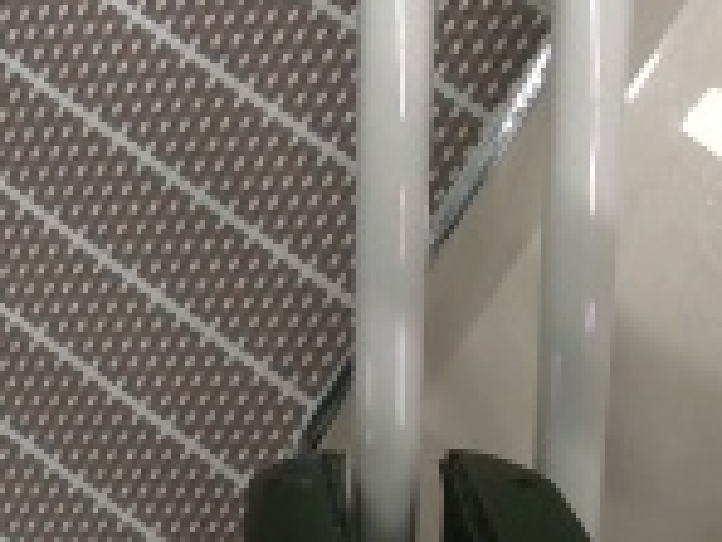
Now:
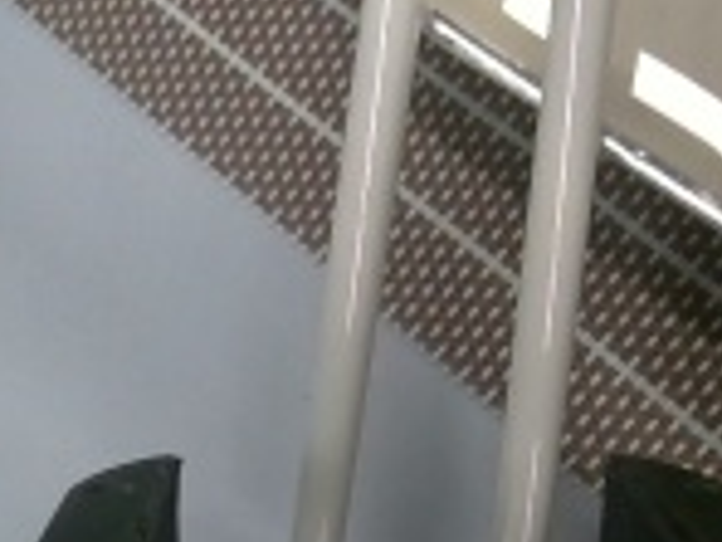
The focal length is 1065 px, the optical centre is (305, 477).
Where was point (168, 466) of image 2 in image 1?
on the gripper
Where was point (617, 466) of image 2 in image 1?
on the gripper
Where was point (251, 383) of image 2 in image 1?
out of view
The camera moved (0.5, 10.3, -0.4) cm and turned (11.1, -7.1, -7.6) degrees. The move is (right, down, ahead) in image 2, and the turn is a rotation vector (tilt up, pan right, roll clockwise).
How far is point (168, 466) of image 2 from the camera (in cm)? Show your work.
Match in image 1: it moves with the camera, so can't triangulate
Depth by eye ≈ 9.6 cm
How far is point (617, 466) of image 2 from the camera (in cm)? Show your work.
Match in image 1: it moves with the camera, so can't triangulate
Depth by eye ≈ 9.1 cm
